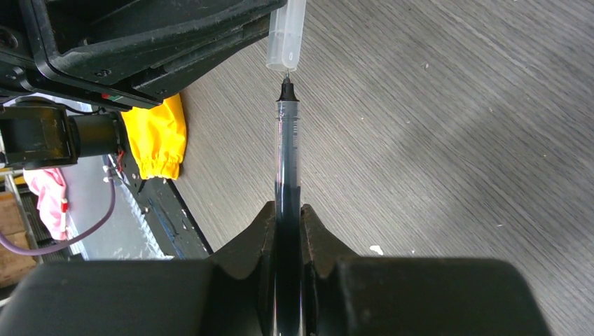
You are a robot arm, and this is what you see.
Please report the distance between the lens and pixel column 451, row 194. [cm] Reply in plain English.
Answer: The z-distance from the camera to pixel column 451, row 194 is 18.7 cm.
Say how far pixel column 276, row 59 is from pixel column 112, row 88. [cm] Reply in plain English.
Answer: As the crow flies, pixel column 276, row 59 to pixel column 112, row 88 is 7.0 cm.
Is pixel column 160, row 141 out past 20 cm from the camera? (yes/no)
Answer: Yes.
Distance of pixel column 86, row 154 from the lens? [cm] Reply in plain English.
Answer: In this image, the depth of pixel column 86, row 154 is roughly 43.3 cm.
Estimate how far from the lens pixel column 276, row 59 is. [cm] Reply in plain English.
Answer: The camera sees pixel column 276, row 59 at a depth of 10.4 cm.
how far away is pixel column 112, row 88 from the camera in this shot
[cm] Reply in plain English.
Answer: The z-distance from the camera to pixel column 112, row 88 is 12.2 cm.
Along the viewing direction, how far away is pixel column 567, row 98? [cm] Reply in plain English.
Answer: The distance between the lens and pixel column 567, row 98 is 14.6 cm.
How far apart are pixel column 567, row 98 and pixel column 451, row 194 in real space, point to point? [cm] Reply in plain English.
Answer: Going straight from pixel column 567, row 98 to pixel column 451, row 194 covers 7.4 cm.
